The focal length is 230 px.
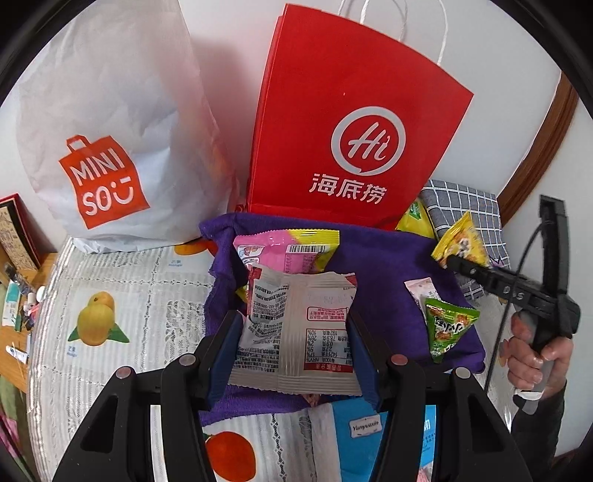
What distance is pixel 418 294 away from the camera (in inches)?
10.89

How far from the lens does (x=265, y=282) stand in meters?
0.118

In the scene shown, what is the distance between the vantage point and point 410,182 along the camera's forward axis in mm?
252

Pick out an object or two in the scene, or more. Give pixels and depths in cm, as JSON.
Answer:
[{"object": "silver-white snack packet", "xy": [297, 334], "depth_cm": 9.9}, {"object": "purple cloth", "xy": [386, 260], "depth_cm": 31.4}, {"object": "small pale pink sachet", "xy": [421, 289], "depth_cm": 28.1}]

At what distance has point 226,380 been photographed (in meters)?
0.078

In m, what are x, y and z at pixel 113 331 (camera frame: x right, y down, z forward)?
(-0.183, 0.076, 0.172)

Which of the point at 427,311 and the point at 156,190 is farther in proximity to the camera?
the point at 427,311

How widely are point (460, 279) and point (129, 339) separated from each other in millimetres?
453

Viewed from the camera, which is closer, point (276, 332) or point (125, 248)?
point (276, 332)

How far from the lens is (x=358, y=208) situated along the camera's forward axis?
280mm

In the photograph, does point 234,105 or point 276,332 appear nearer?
point 276,332

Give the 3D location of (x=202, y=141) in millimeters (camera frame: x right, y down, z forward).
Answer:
(-84, -109, 182)

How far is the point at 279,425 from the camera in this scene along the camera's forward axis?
163 mm

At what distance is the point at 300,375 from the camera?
0.092m

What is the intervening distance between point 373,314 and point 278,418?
160 millimetres

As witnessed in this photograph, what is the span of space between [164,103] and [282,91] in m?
0.098

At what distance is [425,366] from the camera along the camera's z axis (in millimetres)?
223

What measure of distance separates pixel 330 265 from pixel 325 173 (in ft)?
0.374
